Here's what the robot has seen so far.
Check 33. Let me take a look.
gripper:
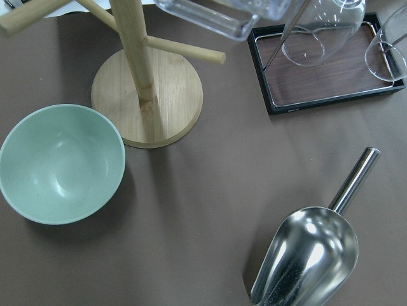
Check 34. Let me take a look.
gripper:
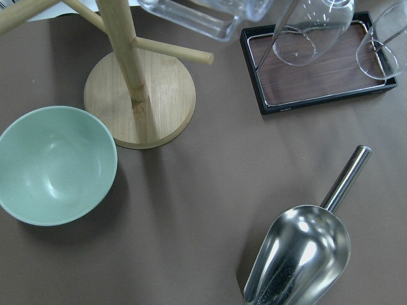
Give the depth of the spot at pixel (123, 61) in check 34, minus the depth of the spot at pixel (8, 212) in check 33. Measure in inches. -2.3 inches
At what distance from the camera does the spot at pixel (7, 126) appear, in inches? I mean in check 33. Around 14.9 inches
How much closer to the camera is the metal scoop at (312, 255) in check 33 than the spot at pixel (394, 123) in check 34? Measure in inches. 3.2 inches
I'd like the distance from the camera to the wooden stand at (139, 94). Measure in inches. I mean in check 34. Around 14.7 inches
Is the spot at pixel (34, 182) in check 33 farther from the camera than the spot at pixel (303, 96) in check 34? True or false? False
